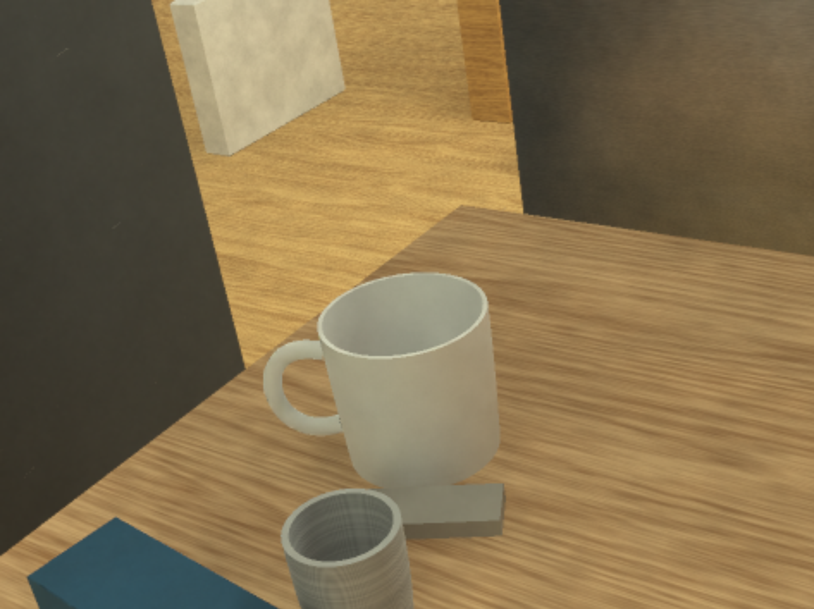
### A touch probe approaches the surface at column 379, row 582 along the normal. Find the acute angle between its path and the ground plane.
1 deg

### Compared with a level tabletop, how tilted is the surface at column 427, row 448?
87 deg

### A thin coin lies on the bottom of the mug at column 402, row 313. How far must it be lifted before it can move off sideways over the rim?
8 cm

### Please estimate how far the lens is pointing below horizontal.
28 deg

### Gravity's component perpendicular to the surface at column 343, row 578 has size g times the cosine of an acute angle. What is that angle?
90 deg

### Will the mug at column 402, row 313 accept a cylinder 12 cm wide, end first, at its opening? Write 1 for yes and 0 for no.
0

